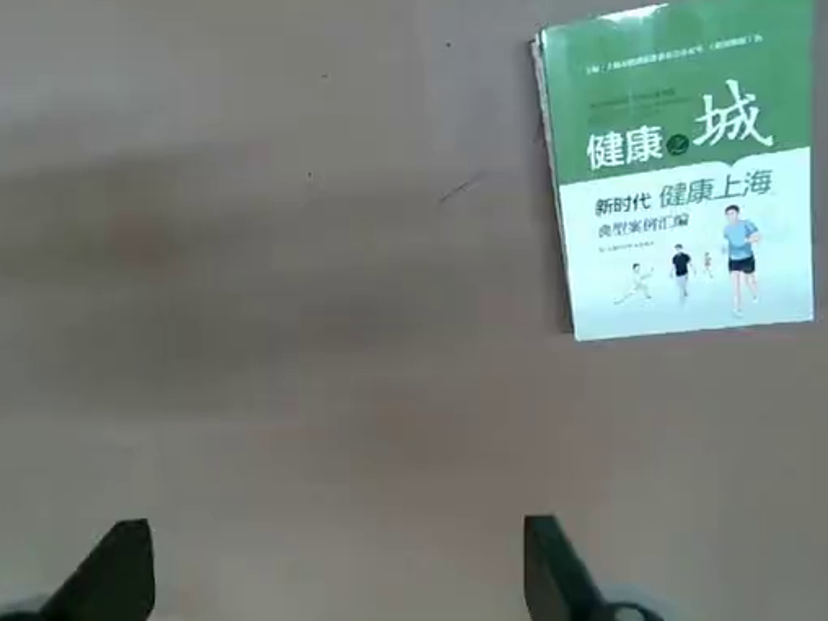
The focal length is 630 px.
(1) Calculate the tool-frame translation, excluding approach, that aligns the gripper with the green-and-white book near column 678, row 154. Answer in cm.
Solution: right 22.5 centimeters / up 12.4 centimeters
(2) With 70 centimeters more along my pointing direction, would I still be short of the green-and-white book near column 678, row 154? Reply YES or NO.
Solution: NO
